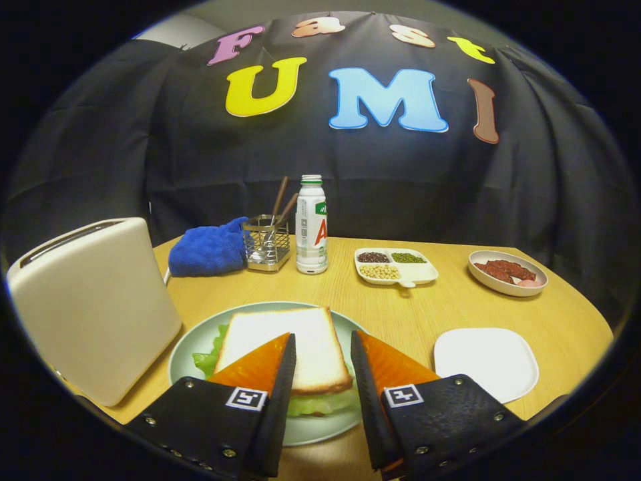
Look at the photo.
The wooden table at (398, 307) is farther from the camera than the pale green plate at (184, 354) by 0.138m.
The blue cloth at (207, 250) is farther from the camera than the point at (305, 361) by 0.263m.
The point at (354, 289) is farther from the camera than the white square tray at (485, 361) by 0.206m.
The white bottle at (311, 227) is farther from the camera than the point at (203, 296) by 0.071m.
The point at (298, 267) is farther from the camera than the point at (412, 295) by 0.101m.
